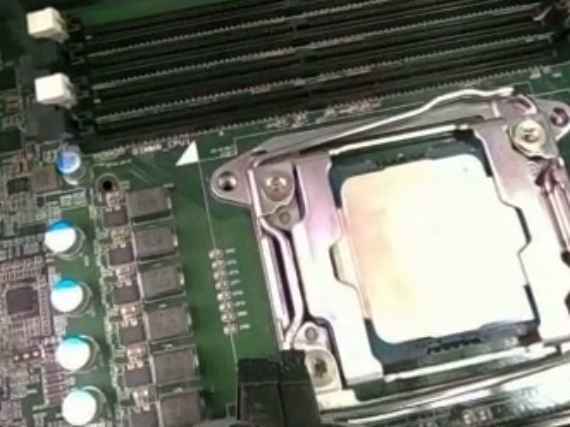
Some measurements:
Q: Can I get the width of the cpu? (Unit: centimeters) Just the number.
A: 4.5
Q: Range to the cpu? (Unit: centimeters) Just the number.
A: 17.1
Q: Depth reading at the cover? (Unit: centimeters) Just the number.
A: 18.7
